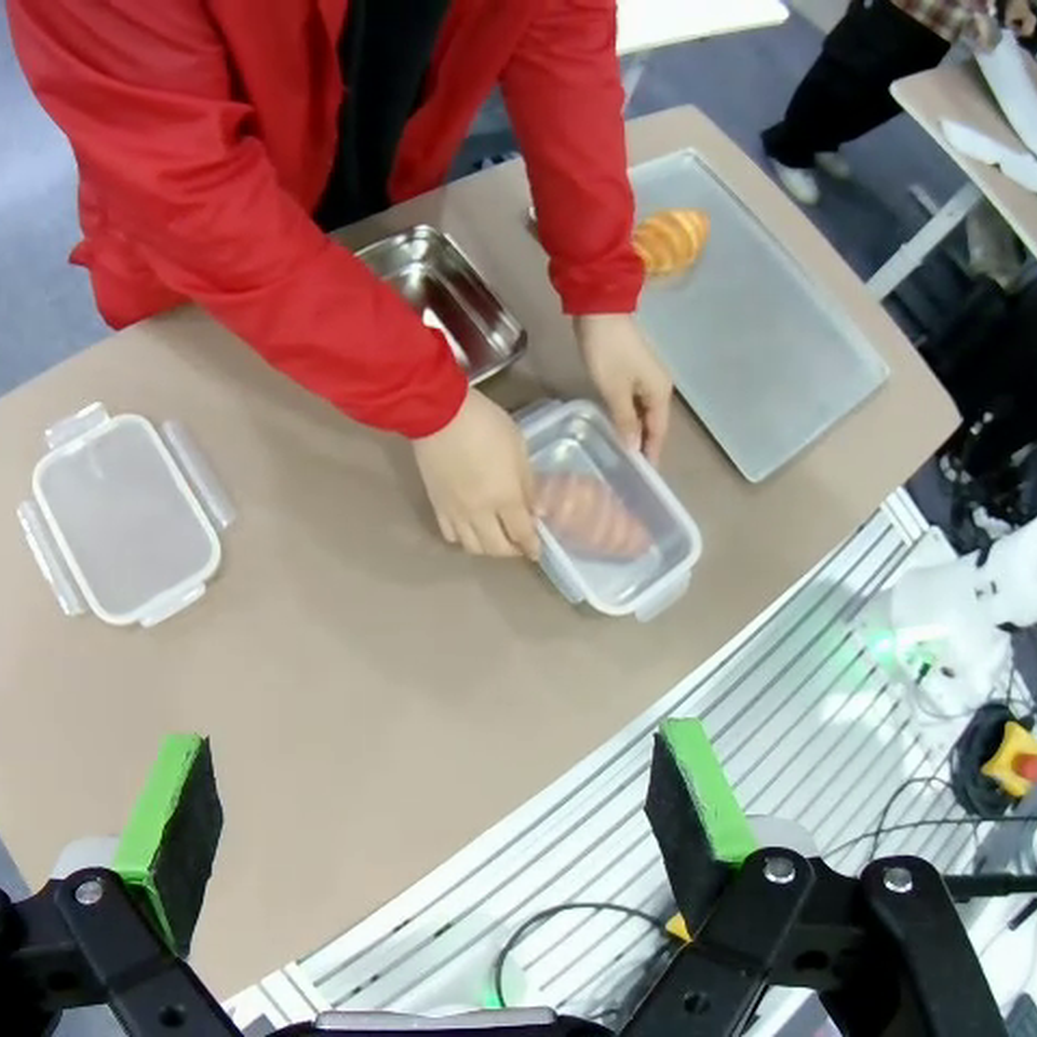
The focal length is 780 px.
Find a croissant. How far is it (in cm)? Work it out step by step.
Position in the image: (586, 517)
Edge pixels: (549, 476), (623, 558)
Size in the image = sqrt((623 - 549)^2 + (558 - 476)^2) = 110 px
Physical size: about 10.7 cm
Distance = focal length * physical size / size in the image = 780 * 10.7 / 110 = 75.9 cm
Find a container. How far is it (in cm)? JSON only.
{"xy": [418, 260], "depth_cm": 80.9}
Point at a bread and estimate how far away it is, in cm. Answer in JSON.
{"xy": [672, 236], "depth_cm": 83.7}
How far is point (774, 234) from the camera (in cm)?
91.5
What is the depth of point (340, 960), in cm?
70.7
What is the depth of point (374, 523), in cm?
71.7
